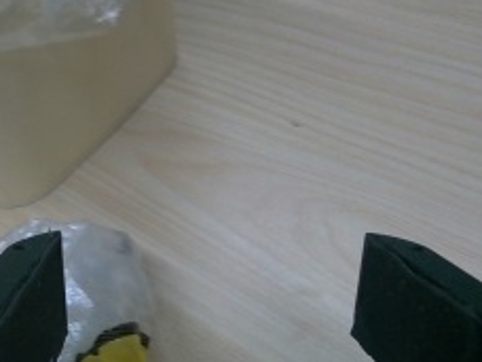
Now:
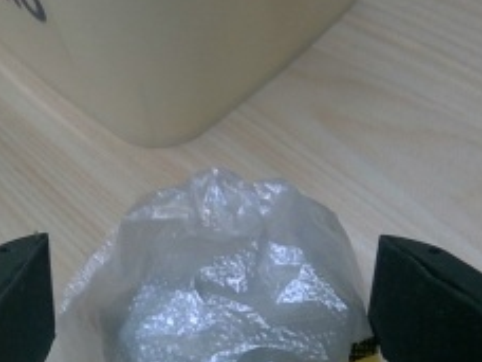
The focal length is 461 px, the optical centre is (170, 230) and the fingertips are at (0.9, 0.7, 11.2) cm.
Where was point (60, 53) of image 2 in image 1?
out of view
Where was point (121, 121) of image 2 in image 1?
out of view
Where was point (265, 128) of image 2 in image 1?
[102, 179]
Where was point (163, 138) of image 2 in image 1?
[20, 199]
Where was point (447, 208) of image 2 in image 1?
[238, 221]
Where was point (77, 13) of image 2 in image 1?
out of view
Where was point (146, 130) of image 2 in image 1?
[3, 195]
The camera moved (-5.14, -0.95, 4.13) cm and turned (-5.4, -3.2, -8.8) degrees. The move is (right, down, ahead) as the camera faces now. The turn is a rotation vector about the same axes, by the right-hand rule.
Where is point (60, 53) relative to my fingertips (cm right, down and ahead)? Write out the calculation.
Same point in image 1: out of view, so can't triangulate
Depth by eye ~ 16.5 cm
Right of the camera = (x - centre x) * depth / focal length = (60 - 170) * 16.5 / 461 = -3.9 cm
Down from the camera = (y - centre y) * depth / focal length = (53 - 230) * 16.5 / 461 = -6.3 cm
From the fingertips = (right, down, depth) - fingertips = (-3.9, -6.3, 16.5) - (0.9, 0.7, 11.2) = (-4.8, -7.0, 5.3) cm
Would closing now pinch that exact spot? no
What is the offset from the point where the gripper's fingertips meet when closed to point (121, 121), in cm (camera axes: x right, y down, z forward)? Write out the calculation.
Same point in image 1: out of view, so can't triangulate
Depth by eye ~ 17.3 cm
Right of the camera = (x - centre x) * depth / focal length = (121 - 170) * 17.3 / 461 = -1.8 cm
Down from the camera = (y - centre y) * depth / focal length = (121 - 230) * 17.3 / 461 = -4.1 cm
From the fingertips = (right, down, depth) - fingertips = (-1.8, -4.1, 17.3) - (0.9, 0.7, 11.2) = (-2.7, -4.8, 6.1) cm
Would closing now pinch that exact spot? no
